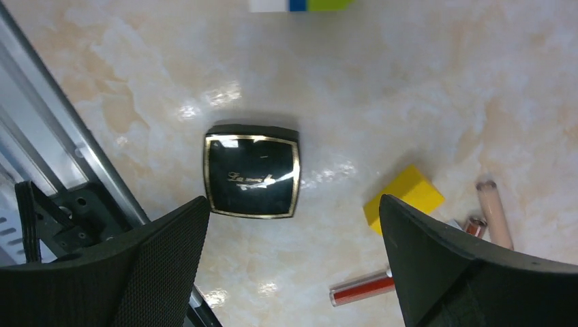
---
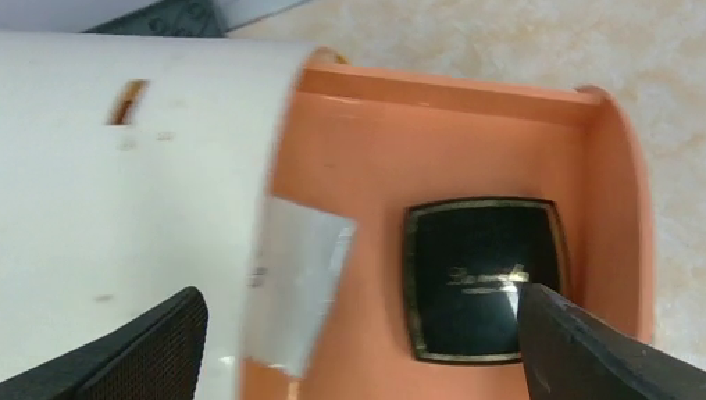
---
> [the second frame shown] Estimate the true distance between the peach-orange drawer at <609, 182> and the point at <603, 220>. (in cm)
1.4
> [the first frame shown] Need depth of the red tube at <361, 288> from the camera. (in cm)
25.8
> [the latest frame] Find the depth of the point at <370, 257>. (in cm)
25.5
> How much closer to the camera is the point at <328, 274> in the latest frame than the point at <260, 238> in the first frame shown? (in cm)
3.5
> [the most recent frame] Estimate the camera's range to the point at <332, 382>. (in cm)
24.6
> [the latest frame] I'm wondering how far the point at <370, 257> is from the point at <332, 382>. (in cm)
5.4
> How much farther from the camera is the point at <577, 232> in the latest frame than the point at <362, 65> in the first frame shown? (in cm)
6.1
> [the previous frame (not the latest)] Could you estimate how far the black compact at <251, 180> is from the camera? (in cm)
20.0
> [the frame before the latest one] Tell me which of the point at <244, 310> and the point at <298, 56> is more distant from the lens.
point at <244, 310>
